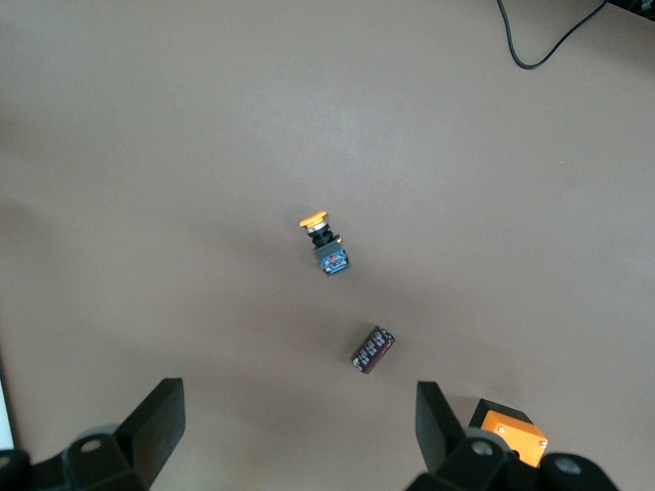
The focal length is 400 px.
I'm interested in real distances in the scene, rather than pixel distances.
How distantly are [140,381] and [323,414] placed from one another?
0.268 metres

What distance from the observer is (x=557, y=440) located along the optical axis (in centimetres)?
57.1

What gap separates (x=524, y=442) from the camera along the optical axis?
505 millimetres

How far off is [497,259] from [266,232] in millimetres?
315

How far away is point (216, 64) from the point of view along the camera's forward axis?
1.659 ft

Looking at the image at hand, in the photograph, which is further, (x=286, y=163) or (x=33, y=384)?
(x=33, y=384)

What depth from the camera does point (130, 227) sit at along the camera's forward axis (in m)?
0.536

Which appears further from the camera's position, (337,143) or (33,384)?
(33,384)

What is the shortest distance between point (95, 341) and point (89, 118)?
12.08 inches

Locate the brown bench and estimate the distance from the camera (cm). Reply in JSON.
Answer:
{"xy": [205, 153], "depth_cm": 52.1}

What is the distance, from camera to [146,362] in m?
0.562

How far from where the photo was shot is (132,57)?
506 mm

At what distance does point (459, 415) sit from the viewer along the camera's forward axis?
56.8 cm

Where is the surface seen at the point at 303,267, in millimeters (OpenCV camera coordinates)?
(-36, 28, 541)

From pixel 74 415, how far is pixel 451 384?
21.65 inches

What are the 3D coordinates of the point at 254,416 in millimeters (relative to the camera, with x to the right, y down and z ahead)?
(-110, 246, 572)

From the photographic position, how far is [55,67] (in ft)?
1.668
